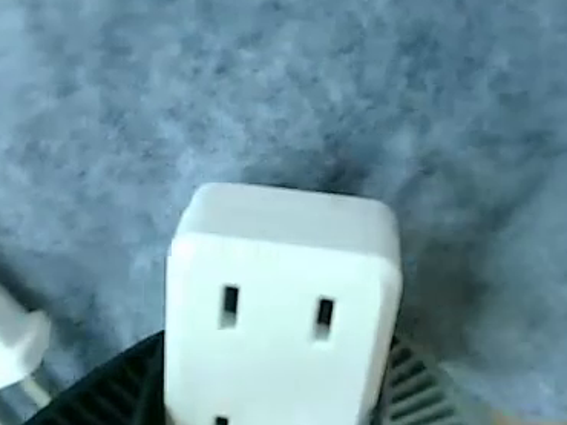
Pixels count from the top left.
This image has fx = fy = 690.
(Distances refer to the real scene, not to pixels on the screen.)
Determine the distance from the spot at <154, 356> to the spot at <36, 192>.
3.4 centimetres

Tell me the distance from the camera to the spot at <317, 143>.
11.2 centimetres

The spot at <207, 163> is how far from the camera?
11.3 centimetres

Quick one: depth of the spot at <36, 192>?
11.3 centimetres

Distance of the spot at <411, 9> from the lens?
10.5 centimetres

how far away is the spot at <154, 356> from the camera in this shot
11.8 centimetres

